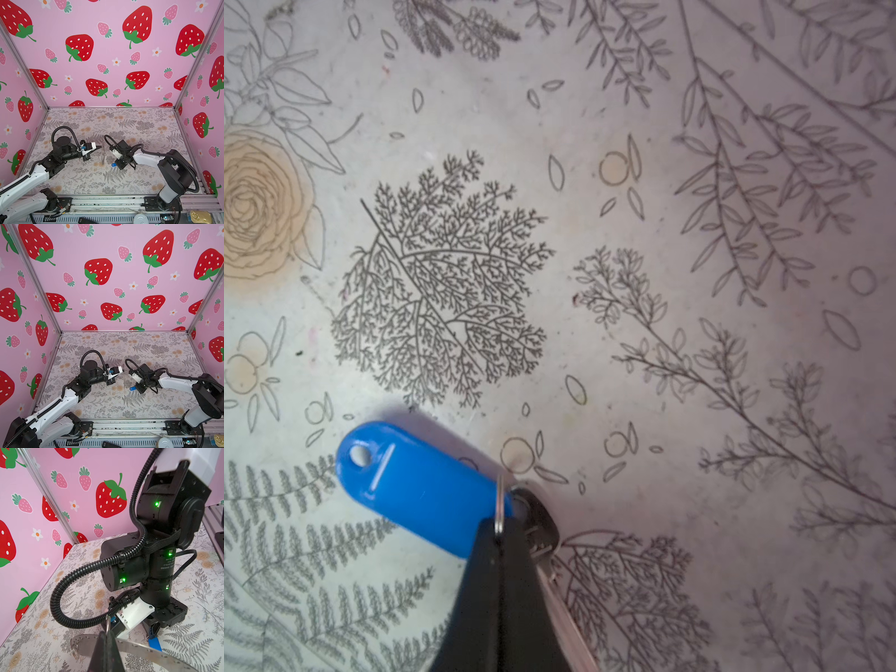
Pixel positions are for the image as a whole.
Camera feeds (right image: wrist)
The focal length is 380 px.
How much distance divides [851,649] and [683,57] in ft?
0.463

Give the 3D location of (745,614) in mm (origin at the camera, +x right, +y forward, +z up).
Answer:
(46, 105, -66)

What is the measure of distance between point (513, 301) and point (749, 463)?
70 millimetres

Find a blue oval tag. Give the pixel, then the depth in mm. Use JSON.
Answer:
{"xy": [418, 489], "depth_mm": 96}

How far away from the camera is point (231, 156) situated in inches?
3.52

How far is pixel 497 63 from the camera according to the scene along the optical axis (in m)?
0.091

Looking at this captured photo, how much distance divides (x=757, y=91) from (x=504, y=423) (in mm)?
96

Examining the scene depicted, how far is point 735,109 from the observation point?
0.095m

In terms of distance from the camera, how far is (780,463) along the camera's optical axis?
103 millimetres

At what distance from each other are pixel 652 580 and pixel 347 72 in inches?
5.80

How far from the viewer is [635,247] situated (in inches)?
3.81

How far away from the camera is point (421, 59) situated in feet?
0.296

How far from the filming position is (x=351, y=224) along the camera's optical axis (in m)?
0.093

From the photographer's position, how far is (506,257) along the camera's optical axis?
0.095 metres

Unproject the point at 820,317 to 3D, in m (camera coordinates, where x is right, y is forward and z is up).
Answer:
(0.060, 0.100, 0.004)
